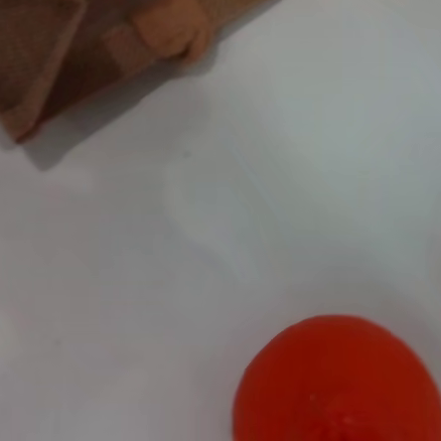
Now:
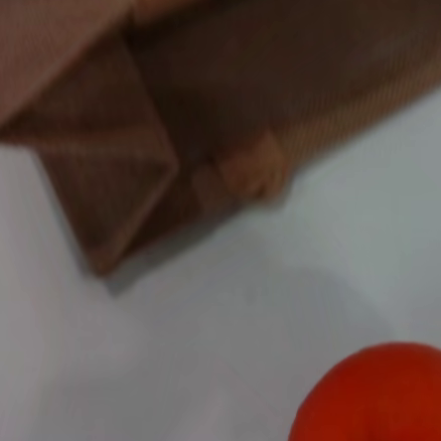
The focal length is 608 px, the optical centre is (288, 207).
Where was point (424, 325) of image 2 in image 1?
[365, 150]
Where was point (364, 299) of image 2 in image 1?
[303, 132]
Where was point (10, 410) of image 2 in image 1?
out of view
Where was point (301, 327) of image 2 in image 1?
[242, 165]
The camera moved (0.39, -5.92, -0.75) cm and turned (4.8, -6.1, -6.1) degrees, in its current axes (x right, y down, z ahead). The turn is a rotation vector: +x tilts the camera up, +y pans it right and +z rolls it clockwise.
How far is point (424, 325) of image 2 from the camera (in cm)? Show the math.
Same point in image 1: (365, 150)
Lens distortion: small
Corrected for the turn = (365, 150) rotated by (-4.8, 6.1, 6.1) degrees = (434, 213)
Parallax in y = 213 − 325 = -112 px
Pixels from centre = 213 − 207 = 6 px
Depth = (focal length × move down − pixels from centre × move ahead) / parallax = (608 × (-5.92) − 6 × (-0.75)) / (-112) = (-3599.36 − (-4.5)) / (-112) = -3594.86 / (-112) = 32.1 cm
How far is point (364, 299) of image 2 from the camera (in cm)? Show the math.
Same point in image 1: (303, 132)
Lens distortion: small
Corrected for the turn = (303, 132) rotated by (-4.8, 6.1, 6.1) degrees = (373, 188)
Parallax in y = 188 − 299 = -111 px
Pixels from centre = 188 − 207 = -19 px
Depth = (focal length × move down − pixels from centre × move ahead) / parallax = (608 × (-5.92) − (-19) × (-0.75)) / (-111) = (-3599.36 − 14.25) / (-111) = -3613.61 / (-111) = 32.6 cm
